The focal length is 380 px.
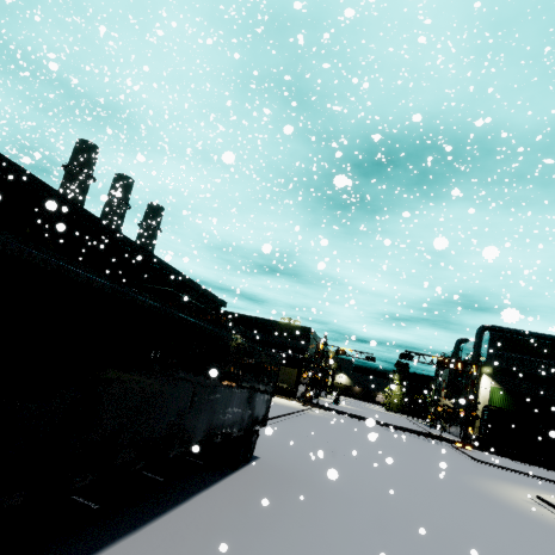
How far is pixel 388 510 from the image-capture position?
11.8 m

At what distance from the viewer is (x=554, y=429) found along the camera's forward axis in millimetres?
46887

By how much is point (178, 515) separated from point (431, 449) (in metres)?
32.6

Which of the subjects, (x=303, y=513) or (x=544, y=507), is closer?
(x=303, y=513)

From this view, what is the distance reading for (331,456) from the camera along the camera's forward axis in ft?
60.2

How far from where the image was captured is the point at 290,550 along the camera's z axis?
7168 mm

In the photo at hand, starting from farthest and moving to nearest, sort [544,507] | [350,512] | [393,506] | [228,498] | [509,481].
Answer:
1. [509,481]
2. [544,507]
3. [393,506]
4. [350,512]
5. [228,498]

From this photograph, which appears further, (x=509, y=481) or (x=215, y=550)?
(x=509, y=481)

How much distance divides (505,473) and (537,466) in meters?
14.8

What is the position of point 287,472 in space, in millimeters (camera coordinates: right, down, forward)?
(285, 7004, 13189)

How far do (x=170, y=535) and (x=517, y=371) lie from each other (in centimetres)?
5601

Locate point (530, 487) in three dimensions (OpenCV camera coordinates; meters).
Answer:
(16.33, 13.85, 25.48)

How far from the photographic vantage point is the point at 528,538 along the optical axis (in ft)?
41.8

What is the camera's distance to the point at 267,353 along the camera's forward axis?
13.2 meters

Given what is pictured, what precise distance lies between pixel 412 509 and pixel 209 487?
7.38 m

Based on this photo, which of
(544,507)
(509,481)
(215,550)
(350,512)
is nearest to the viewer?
(215,550)

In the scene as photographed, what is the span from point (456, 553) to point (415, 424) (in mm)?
68630

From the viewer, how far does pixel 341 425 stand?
35.4 m

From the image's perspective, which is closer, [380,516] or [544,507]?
[380,516]

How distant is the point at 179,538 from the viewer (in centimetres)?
644

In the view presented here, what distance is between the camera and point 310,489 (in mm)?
11748

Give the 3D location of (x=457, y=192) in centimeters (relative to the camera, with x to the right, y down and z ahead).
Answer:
(289, -133, 669)

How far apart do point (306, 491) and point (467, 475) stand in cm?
1707
